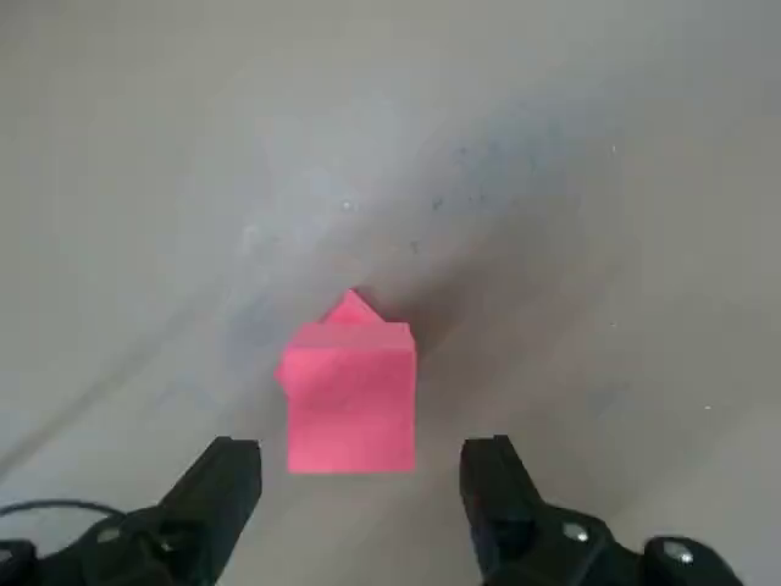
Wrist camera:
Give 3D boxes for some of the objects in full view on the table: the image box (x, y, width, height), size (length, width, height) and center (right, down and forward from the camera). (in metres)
- pink sticky note: [278, 292, 138, 182]; [0.065, 0.060, 0.121]; [-0.021, 0.043, 0.274] m

